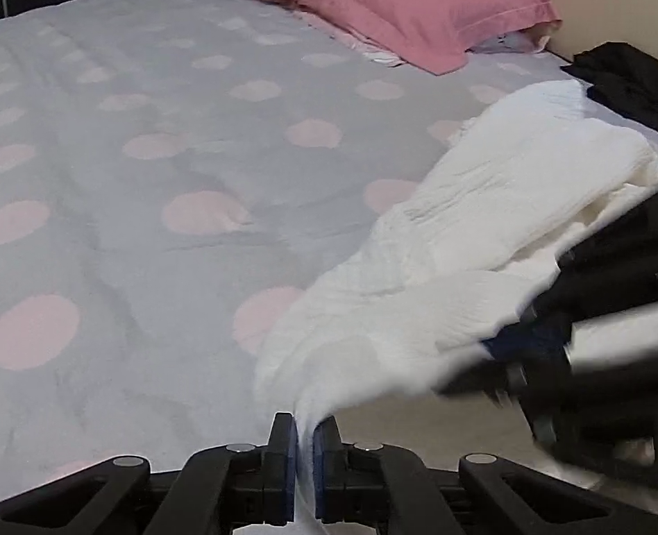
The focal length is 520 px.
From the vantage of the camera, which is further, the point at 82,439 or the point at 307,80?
the point at 307,80

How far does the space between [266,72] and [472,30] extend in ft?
1.201

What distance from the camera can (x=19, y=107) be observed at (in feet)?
1.878

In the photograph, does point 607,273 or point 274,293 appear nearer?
point 607,273

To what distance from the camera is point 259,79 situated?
64.0 cm

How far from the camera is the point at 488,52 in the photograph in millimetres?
815

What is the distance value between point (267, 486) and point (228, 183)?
1.233ft

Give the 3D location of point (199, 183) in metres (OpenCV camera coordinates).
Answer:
(-0.113, -0.075, 0.438)

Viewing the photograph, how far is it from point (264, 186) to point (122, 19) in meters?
0.751

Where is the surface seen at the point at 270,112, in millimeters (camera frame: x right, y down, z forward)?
(-65, -177, 564)

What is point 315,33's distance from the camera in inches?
32.91

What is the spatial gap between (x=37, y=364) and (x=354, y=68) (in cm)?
58.8

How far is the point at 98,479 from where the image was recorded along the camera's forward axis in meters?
0.082

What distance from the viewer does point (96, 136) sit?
503 millimetres

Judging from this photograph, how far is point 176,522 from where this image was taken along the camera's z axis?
69 mm

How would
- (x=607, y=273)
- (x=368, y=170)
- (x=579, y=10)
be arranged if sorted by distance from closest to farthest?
(x=607, y=273), (x=368, y=170), (x=579, y=10)

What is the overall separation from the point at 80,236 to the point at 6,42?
0.796 metres

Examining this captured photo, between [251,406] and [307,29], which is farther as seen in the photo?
[307,29]

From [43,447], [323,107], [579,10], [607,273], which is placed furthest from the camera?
[579,10]

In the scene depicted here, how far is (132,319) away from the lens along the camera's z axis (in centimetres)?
31.5

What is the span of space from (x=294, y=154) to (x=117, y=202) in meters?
0.174

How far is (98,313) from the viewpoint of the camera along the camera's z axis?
1.038ft

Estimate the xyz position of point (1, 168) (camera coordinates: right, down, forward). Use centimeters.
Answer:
(-33.7, -10.8, 44.9)
